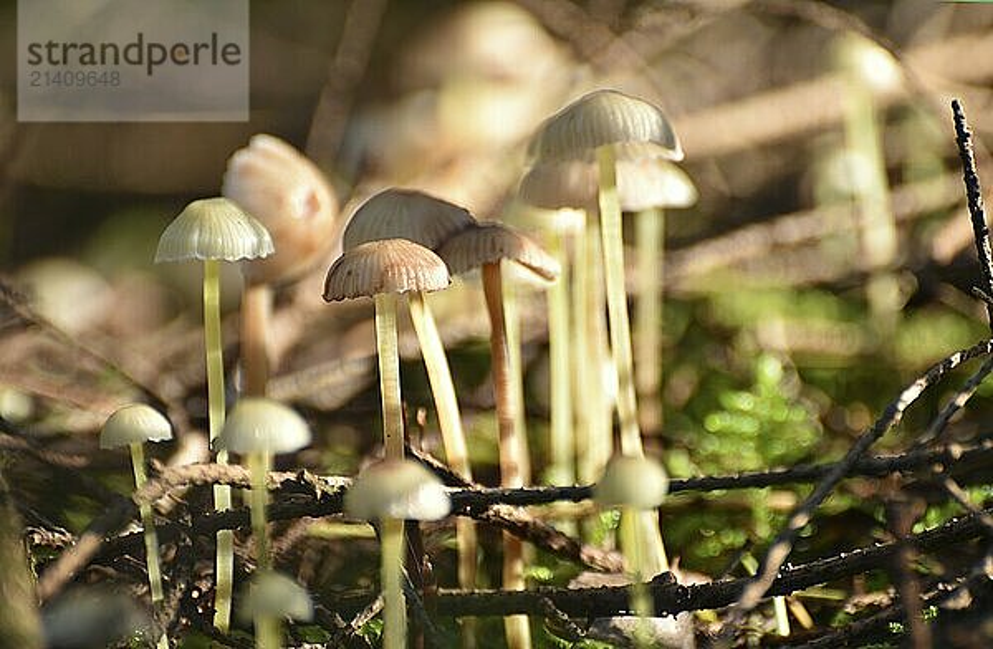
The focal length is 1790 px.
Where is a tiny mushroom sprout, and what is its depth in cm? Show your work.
Location: (215, 245)
Opposite edges: (212, 199), (225, 629)
Size in pixels = √((225 − 212)² + (629 − 199)²) = 430 px
True size ≈ 4.9 cm
Depth = focal length × true size / size in pixels = 1790 × 4.9 / 430 = 20.4 cm
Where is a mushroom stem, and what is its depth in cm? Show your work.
Location: (214, 432)
Opposite edges: (207, 260), (224, 631)
Size in pixels = √((224 − 207)² + (631 − 260)²) = 371 px
True size ≈ 4.4 cm
Depth = focal length × true size / size in pixels = 1790 × 4.4 / 371 = 21.2 cm
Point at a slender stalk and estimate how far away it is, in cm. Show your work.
Location: (623, 340)
Opposite edges: (599, 148), (652, 575)
Size in pixels = √((652 − 599)² + (575 − 148)²) = 430 px
True size ≈ 5.4 cm
Depth = focal length × true size / size in pixels = 1790 × 5.4 / 430 = 22.5 cm
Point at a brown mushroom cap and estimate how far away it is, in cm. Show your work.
Location: (603, 128)
Opposite edges: (535, 134), (667, 121)
Size in pixels = √((667 − 535)² + (134 − 121)²) = 133 px
True size ≈ 1.6 cm
Depth = focal length × true size / size in pixels = 1790 × 1.6 / 133 = 21.5 cm
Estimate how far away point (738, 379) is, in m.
0.310
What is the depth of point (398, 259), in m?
0.197
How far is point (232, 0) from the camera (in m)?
0.282
